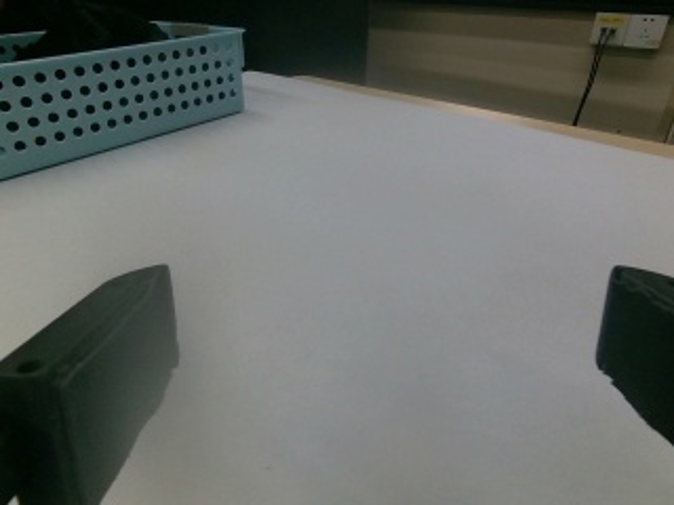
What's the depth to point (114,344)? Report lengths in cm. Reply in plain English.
Maybe 6.9 centimetres.
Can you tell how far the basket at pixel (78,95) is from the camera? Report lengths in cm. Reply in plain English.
Estimated at 37.3 centimetres.
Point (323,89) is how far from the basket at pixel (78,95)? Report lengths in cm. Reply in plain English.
Approximately 28.7 centimetres.
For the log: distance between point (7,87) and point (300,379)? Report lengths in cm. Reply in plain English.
Roughly 31.9 centimetres.
